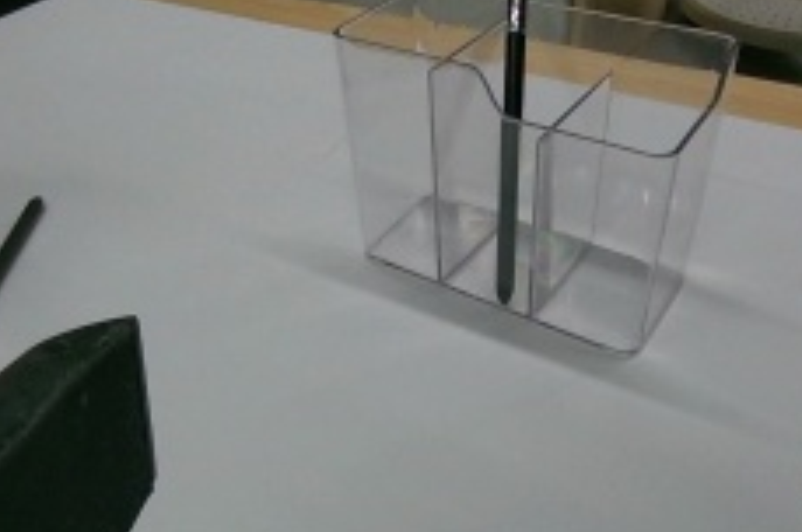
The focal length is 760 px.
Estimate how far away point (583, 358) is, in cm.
28.2
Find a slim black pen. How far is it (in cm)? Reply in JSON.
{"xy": [513, 33], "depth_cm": 28.0}
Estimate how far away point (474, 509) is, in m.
0.24
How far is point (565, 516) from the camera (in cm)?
23.2
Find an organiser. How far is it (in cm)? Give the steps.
Position in the image: (625, 75)
Endpoints: (477, 296), (546, 3)
Apparent span = √((546 − 477)² + (296 − 3)²) = 301 px
Real span ≈ 11.4 cm
Depth = focal length × real span ÷ apparent span = 760 × 11.4 ÷ 301 = 28.8 cm
